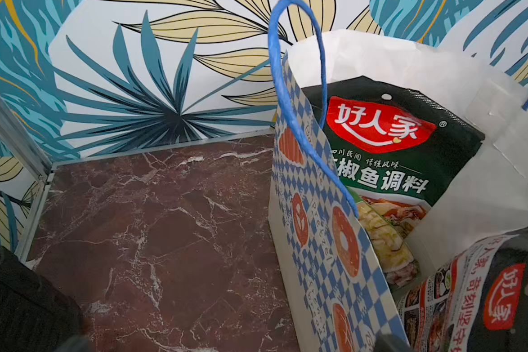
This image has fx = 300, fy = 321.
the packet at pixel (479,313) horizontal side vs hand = right
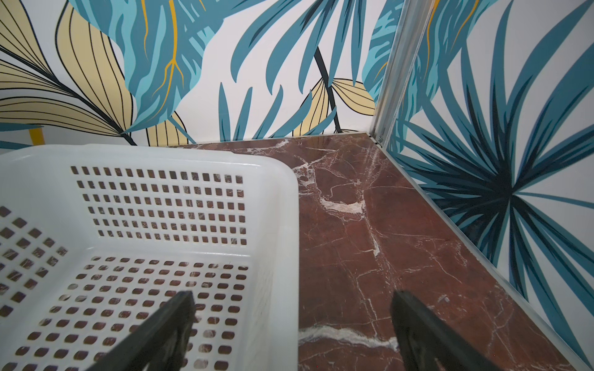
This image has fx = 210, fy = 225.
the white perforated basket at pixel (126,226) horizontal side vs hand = left
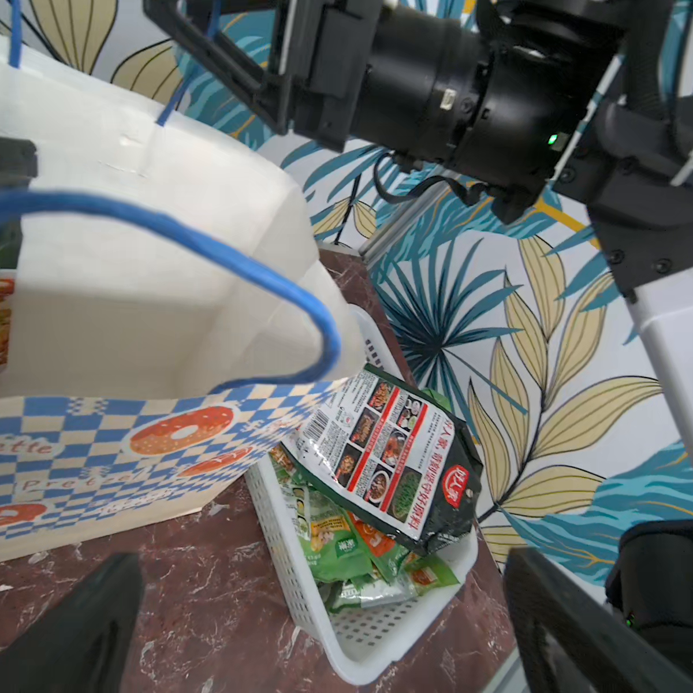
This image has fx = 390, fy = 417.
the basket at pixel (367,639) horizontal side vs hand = right
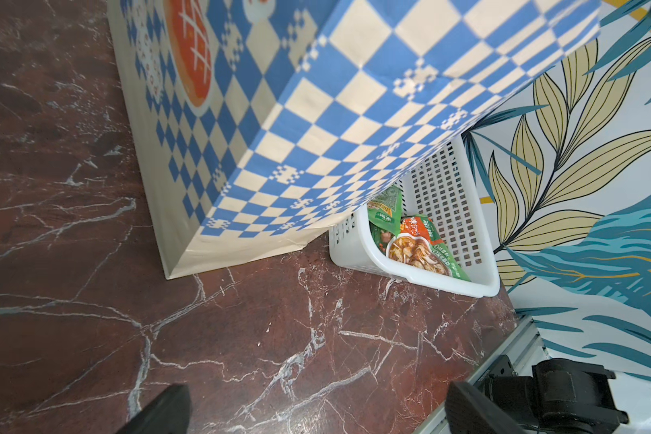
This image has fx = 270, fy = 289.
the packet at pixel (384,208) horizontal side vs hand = right
